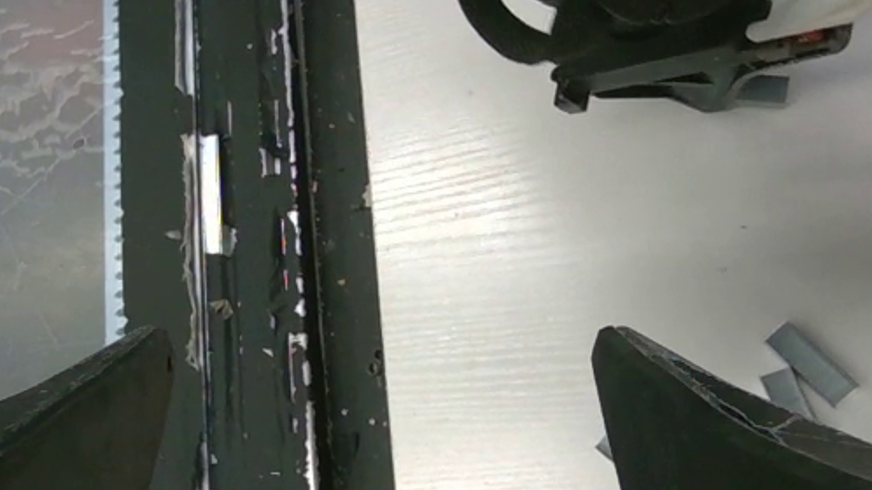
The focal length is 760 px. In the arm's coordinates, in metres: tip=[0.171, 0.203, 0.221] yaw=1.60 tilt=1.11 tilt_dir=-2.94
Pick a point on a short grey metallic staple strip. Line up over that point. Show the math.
Short grey metallic staple strip: pixel (832, 384)
Where the gripper would land: (539, 377)
Gap right in the picture ≈ 0.119 m
Gap up in the picture ≈ -0.004 m
Picture right, in the arm's axes = (cos(yaw), sin(yaw)) = (cos(1.60), sin(1.60)) = (-0.029, 1.000)
Picture up, in the arm's axes = (-sin(yaw), cos(yaw)) = (-1.000, -0.029)
Move = gap right × picture right + gap up × picture up = 0.119 × (-0.029, 1.000) + (-0.004) × (-1.000, -0.029) = (0.001, 0.119) m
Target = tip + move = (0.171, 0.203) + (0.001, 0.119) = (0.172, 0.322) m
Length of the move = √(0.001² + 0.119²) = 0.119 m
Lined up already (within 0.02 m)? 0.119 ≥ 0.02, so no
